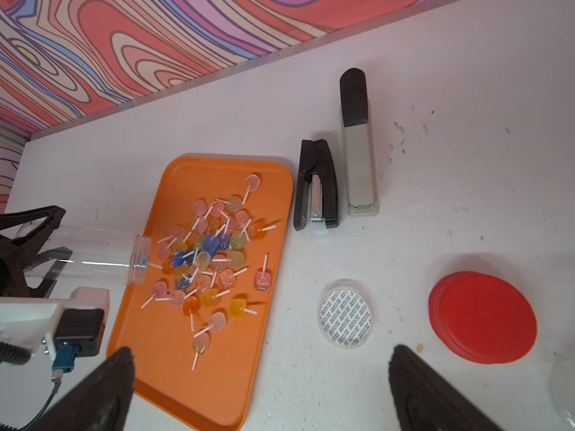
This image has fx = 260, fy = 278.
Which direction, up or down in its own view, must the hand go to point right at the orange tray at (x=204, y=395)?
down
Right or left: which way to slide the gripper toward the pink lollipop at (x=218, y=321)?
left
Sideways distance, fingertips to the orange tray at (x=204, y=395), in millimeters?
left 71 millimeters
Report the distance the pink lollipop at (x=218, y=321) lies ahead of the fingertips along the gripper's heading. Measure in millimeters.
roughly 171 millimeters
Would the gripper still be short of the orange tray at (x=204, y=395) after advancing 200 millimeters in the direction it points? Answer yes or no.
no
